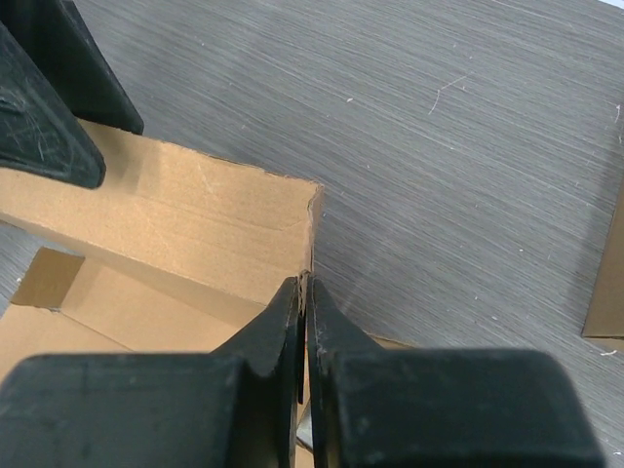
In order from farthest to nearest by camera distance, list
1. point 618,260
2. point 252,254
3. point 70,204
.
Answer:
point 618,260
point 70,204
point 252,254

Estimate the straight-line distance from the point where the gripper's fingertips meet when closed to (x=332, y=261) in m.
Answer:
0.203

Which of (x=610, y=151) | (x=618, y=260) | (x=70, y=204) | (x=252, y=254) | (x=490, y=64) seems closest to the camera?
(x=252, y=254)

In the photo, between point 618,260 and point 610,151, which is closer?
point 618,260

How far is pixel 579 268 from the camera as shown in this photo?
0.321 metres

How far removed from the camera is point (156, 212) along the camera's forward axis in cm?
17.4

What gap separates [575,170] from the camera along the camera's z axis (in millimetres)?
341

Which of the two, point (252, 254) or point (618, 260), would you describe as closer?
point (252, 254)

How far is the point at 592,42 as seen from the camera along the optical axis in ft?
1.204

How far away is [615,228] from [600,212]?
0.83 inches

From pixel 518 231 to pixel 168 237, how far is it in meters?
0.297

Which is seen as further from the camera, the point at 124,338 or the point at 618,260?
the point at 124,338

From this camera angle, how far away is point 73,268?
1.220 feet

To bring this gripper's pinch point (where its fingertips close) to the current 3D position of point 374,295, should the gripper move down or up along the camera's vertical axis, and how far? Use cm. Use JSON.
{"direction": "down", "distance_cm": 3.3}

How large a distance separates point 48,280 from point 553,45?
536mm

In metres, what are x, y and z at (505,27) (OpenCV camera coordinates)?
(0.201, -0.213, 0.383)

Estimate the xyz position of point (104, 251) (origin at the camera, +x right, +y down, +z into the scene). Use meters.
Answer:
(-0.103, 0.006, 0.194)

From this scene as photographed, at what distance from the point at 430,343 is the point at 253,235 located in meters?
0.224

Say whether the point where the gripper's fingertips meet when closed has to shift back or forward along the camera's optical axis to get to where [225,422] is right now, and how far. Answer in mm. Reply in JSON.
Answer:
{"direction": "back", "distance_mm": 114}

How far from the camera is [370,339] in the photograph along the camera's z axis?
8.7cm

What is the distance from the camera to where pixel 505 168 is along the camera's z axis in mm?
350

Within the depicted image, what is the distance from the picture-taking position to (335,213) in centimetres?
36.1

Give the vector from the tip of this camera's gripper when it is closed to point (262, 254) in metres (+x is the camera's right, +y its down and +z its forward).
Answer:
(-0.016, -0.011, 0.014)

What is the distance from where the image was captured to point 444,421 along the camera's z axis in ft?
0.100

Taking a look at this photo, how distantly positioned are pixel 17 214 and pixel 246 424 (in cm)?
21.2

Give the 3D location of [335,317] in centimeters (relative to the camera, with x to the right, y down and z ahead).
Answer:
(0.8, 2.1, 10.2)

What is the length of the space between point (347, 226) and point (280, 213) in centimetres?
20.5
